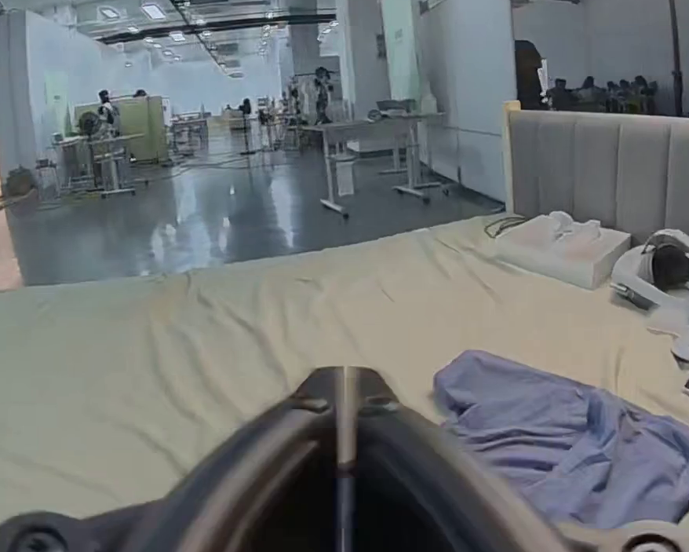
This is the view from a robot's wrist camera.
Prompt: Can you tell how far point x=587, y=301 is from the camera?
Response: Roughly 83.0 cm.

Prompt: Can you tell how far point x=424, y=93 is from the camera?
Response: Roughly 395.8 cm.

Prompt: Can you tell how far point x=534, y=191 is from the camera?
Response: Roughly 130.2 cm.

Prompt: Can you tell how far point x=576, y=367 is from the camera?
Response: Roughly 64.8 cm.

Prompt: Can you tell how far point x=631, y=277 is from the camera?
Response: Roughly 77.5 cm.

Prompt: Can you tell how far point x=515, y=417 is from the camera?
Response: Roughly 56.3 cm.

